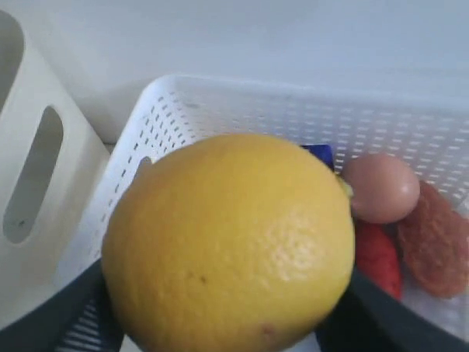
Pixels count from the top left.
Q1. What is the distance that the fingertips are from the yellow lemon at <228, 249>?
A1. 48 mm

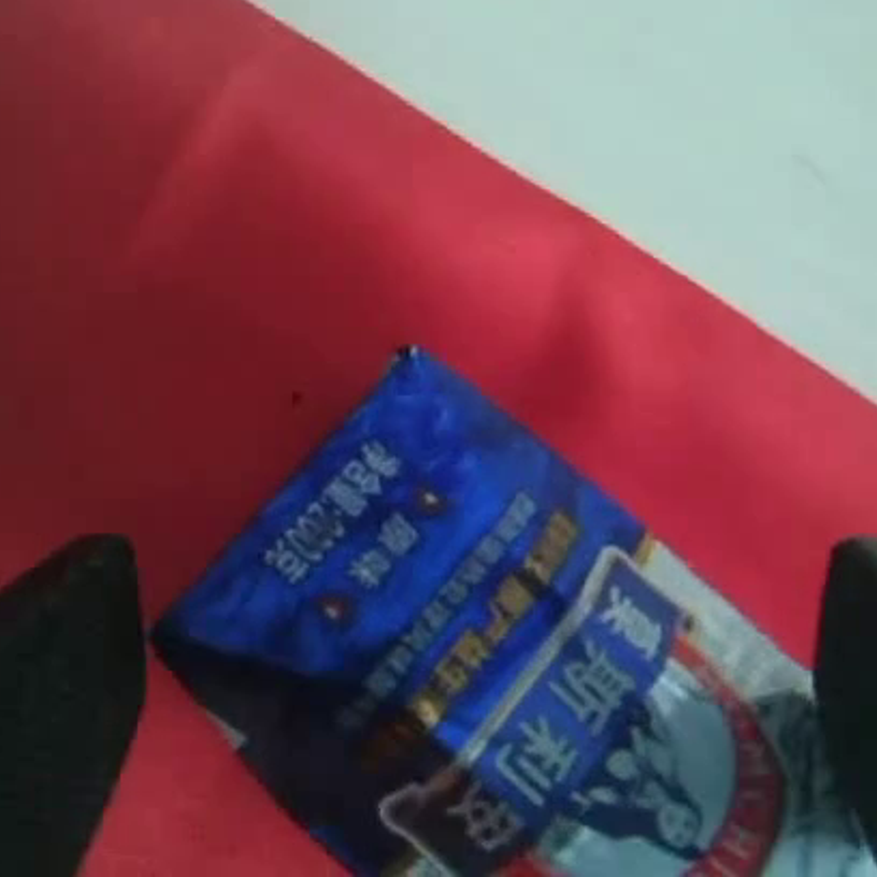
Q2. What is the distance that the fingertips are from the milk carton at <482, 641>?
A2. 5 mm

